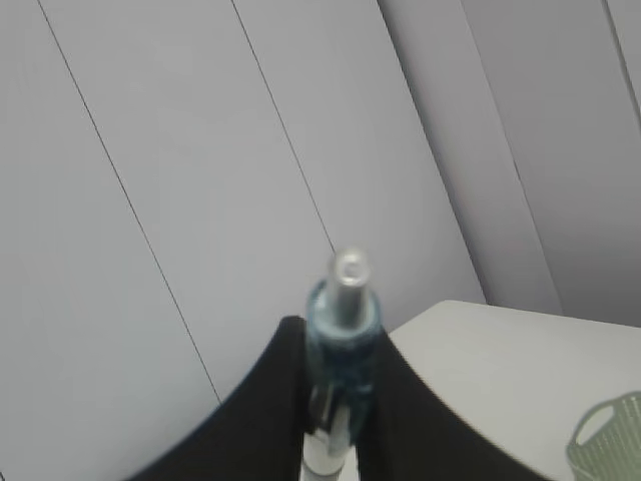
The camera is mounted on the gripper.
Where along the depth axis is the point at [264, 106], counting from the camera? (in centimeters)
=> 109.7 centimeters
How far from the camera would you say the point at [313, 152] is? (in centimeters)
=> 115.6 centimeters
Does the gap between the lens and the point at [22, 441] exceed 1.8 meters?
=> no
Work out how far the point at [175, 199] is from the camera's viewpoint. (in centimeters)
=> 100.8 centimeters
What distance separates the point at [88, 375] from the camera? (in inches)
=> 36.9 inches
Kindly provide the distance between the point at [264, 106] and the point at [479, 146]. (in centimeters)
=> 52.7 centimeters
